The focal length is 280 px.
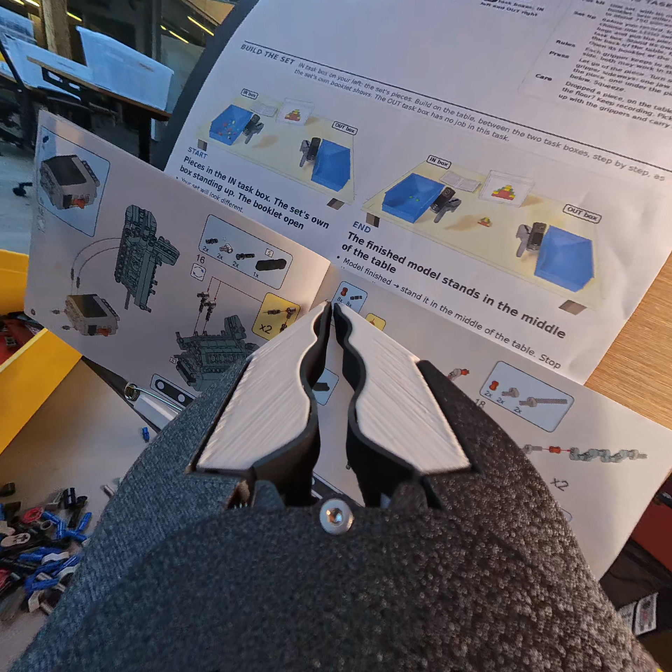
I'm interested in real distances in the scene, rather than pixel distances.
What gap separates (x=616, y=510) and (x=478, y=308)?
10.8cm

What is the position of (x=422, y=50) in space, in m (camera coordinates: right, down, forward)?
(0.051, -0.168, 0.166)

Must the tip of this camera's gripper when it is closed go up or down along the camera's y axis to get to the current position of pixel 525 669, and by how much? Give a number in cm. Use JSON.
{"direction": "down", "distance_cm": 5.8}

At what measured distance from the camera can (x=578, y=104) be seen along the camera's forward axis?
14.3cm

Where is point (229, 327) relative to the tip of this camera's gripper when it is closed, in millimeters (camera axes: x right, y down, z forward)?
(-60, 10, 6)

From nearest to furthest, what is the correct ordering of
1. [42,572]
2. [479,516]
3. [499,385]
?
[479,516], [499,385], [42,572]

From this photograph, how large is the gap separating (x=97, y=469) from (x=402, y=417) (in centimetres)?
35.3

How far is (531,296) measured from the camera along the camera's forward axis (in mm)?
136

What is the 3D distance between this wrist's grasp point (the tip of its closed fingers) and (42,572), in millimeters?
302

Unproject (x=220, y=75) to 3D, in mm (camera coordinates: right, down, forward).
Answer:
(-78, -176, 191)

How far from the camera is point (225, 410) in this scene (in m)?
0.08

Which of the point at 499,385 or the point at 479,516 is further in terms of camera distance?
the point at 499,385

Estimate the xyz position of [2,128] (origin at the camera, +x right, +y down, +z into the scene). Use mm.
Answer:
(-3716, -2318, 3146)

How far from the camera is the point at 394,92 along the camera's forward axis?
0.16 m

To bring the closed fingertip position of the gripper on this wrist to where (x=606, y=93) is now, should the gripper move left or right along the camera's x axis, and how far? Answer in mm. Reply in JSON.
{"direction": "right", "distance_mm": 136}

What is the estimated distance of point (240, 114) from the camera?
0.18m

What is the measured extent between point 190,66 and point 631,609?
6389 millimetres

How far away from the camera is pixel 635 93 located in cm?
14.0

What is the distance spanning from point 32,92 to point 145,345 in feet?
11.25

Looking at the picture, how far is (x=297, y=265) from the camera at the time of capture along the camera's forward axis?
147mm

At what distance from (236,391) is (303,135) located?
0.17 m

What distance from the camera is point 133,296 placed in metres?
0.17

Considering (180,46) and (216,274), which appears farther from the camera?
(180,46)

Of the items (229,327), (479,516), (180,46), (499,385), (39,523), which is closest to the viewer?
(479,516)

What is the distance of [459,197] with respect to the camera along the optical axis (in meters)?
0.15

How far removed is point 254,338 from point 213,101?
16.6 cm
